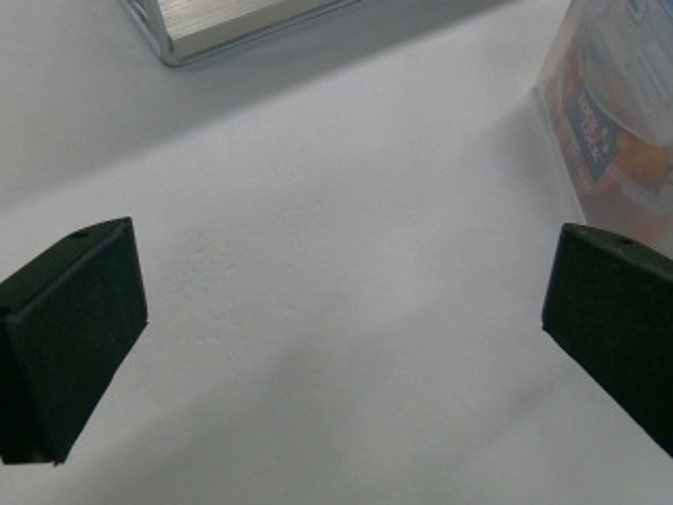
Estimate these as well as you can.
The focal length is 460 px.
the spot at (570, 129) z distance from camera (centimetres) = 17.5
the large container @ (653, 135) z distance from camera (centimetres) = 13.6
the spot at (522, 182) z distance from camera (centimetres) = 17.7
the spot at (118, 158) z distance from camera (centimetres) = 17.8
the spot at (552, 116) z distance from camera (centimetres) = 19.2
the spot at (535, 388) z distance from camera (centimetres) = 13.6
